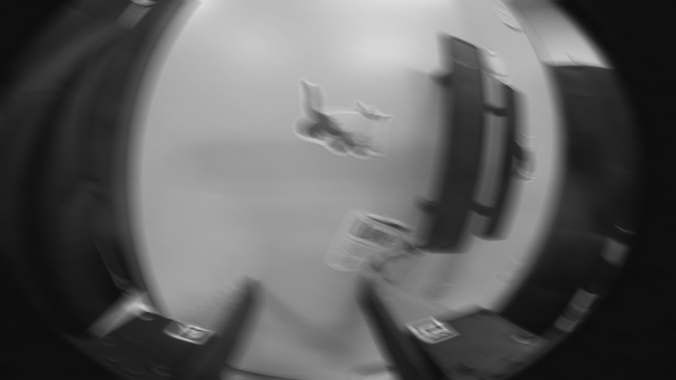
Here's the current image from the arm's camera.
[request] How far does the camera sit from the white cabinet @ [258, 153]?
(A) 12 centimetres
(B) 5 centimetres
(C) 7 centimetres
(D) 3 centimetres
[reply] A
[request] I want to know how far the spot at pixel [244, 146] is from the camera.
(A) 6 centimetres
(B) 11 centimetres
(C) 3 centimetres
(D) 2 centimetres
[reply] B
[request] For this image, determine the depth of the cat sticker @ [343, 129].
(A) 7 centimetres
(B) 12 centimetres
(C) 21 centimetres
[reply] B
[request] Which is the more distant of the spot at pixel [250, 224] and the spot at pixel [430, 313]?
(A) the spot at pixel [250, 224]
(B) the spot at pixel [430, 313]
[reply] A
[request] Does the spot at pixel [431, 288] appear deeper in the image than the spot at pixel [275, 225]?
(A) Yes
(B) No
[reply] A
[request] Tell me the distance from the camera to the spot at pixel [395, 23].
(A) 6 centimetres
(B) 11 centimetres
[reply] B
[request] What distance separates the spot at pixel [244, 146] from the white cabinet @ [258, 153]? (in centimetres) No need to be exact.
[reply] 1 centimetre.
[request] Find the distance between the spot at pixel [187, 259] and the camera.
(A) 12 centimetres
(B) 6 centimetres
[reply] A
